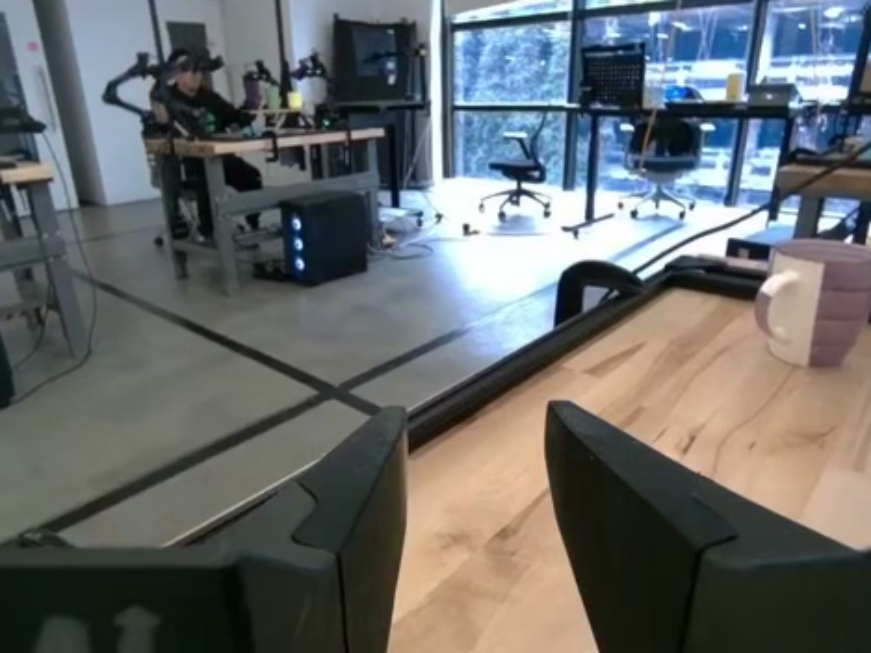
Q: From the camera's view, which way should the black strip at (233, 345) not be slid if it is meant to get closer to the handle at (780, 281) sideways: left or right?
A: Left.
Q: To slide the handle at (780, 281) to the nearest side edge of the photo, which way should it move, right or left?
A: Right.
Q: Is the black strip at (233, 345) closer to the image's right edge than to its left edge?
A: No.
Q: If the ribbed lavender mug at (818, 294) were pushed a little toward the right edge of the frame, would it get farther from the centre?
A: Yes.
